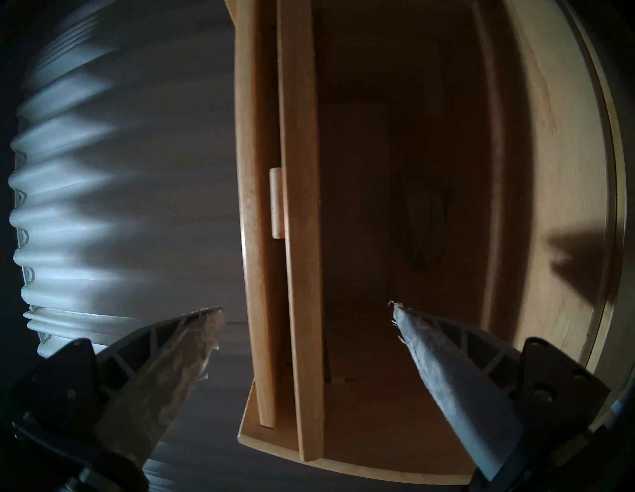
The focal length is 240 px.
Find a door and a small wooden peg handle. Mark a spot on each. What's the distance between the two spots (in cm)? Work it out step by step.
Door: at (299, 241), depth ≈ 13.1 cm
Small wooden peg handle: at (276, 202), depth ≈ 13.8 cm
Offset across the image ≈ 2.6 cm
Depth offset = 13.8 − 13.1 = 0.7 cm
Distance = √(offset across the image² + depth offset²) = √(2.6² + 0.7²) = 2.7 cm
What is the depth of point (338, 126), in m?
0.42
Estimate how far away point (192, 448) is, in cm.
114.3
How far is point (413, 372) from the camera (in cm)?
25.5
